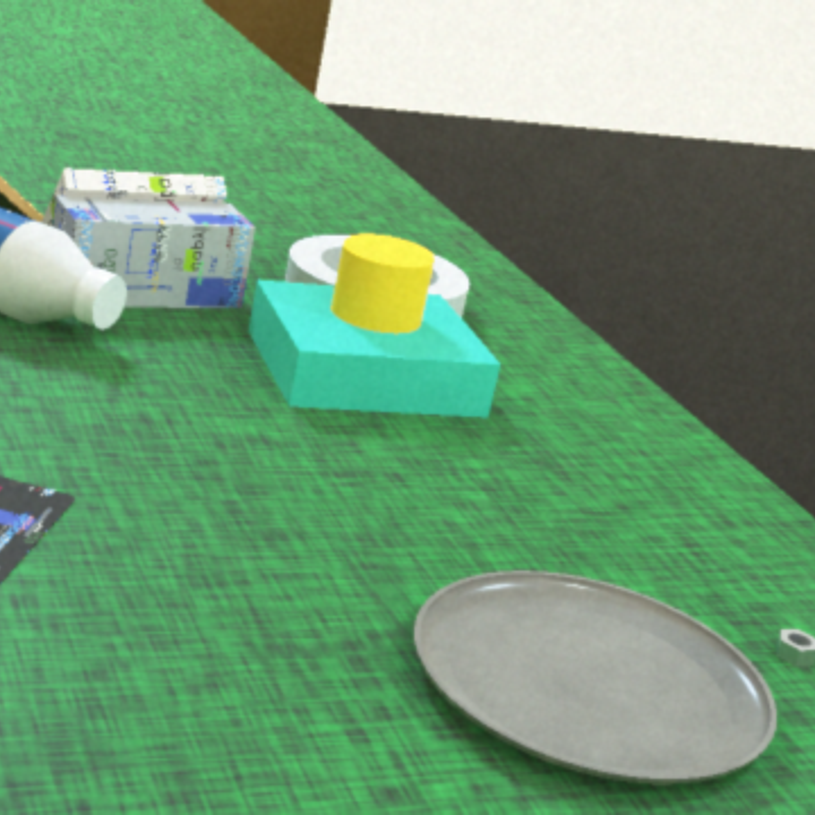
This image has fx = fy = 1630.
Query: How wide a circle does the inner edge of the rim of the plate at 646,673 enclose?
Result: 14.1 cm
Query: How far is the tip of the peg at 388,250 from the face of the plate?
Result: 3.9 cm
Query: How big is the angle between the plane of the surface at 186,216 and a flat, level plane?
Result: 2°
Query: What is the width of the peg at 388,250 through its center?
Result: 5.2 cm
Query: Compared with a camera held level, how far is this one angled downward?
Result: 23°
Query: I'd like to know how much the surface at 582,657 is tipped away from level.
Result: 0°
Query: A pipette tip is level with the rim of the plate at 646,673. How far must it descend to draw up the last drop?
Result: 0.8 cm
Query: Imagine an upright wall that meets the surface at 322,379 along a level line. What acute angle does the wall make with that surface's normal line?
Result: 90°
